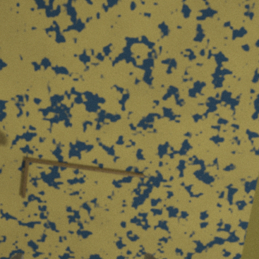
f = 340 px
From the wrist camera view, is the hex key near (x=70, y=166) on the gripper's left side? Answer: Yep
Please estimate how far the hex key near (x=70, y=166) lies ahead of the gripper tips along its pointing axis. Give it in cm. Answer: Approx. 8.2 centimeters.
